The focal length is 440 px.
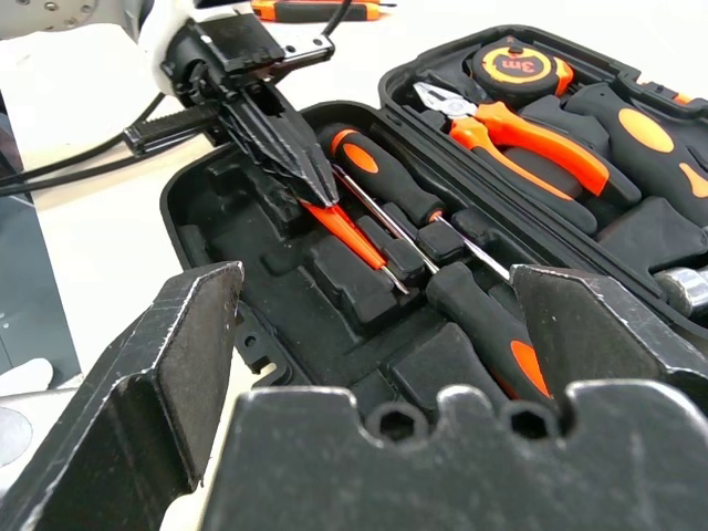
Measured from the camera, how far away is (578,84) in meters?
0.292

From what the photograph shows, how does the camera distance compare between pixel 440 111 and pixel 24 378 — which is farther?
pixel 24 378

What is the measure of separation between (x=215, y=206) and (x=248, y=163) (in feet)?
0.104

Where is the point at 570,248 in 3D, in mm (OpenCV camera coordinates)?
(100, -6, 201)

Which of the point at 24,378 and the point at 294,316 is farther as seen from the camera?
the point at 24,378

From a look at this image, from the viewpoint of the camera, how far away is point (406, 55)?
0.361 metres

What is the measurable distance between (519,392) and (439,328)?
0.131ft

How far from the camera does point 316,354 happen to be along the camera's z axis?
201 mm

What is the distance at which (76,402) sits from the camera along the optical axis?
0.056m

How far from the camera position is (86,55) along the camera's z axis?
39.9 centimetres

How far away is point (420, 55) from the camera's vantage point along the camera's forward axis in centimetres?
30.0

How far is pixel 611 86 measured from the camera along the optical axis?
27.7 centimetres

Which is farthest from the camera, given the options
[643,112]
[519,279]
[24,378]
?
[24,378]

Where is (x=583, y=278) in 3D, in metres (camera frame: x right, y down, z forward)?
(0.040, 0.003, 0.076)

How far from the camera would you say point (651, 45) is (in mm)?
340

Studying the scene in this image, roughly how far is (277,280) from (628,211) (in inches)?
7.08

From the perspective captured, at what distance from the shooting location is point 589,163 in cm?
23.3

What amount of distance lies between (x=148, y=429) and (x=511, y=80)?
29.2 cm

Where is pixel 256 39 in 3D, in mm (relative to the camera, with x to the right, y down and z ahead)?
(-48, -111, 219)

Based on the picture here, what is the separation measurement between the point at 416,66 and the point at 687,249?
19.5 cm

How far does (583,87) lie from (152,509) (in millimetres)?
307

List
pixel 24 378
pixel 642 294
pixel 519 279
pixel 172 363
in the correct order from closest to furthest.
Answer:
pixel 172 363, pixel 519 279, pixel 642 294, pixel 24 378

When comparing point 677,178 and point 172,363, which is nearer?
point 172,363
